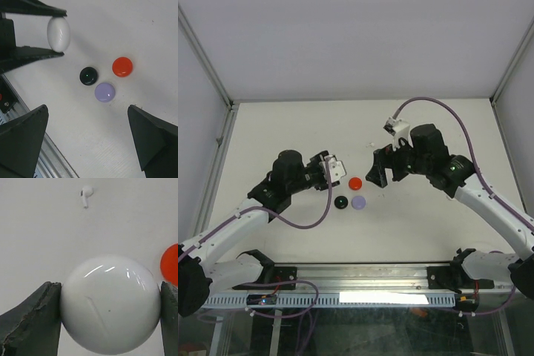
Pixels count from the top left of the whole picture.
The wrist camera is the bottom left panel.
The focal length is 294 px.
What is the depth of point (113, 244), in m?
0.387
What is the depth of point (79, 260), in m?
0.409
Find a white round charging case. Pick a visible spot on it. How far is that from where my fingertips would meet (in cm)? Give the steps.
Where the fingertips would meet: at (112, 290), depth ≈ 14.9 cm
White round charging case: at (110, 304), depth ≈ 13.0 cm
Forward = object depth − fingertip depth = 13.0 − 14.9 = -1.9 cm
Right of the fingertips ≈ -0.1 cm
Down from the fingertips ≈ 0.4 cm
Straight-line distance = √(forward² + right² + down²) = √((-1.9)² + (-0.1)² + 0.4²) = 1.9 cm
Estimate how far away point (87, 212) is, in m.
0.426
